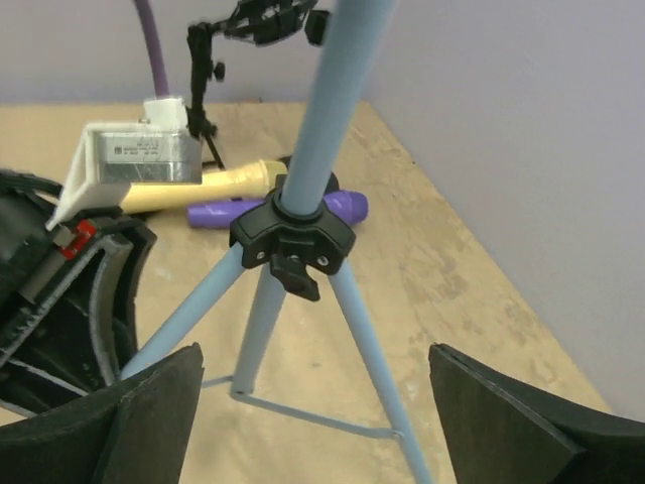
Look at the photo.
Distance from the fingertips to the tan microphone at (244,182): 40.2 centimeters.
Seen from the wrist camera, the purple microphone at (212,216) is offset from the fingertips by 12.3 centimeters left.
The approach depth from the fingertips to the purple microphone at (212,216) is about 32.4 centimeters.
